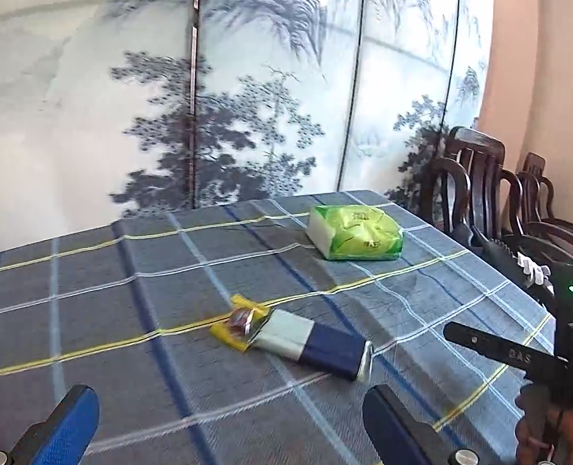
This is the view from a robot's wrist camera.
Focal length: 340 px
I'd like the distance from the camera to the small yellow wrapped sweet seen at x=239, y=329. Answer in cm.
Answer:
33 cm, roughly.
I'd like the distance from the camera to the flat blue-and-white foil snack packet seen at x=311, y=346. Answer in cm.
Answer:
32 cm, roughly.
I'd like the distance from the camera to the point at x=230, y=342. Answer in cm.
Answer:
32 cm, roughly.
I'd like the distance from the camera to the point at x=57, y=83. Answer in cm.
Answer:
48 cm, roughly.
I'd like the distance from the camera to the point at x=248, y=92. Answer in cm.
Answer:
72 cm, roughly.
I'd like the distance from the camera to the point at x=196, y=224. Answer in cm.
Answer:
55 cm, roughly.
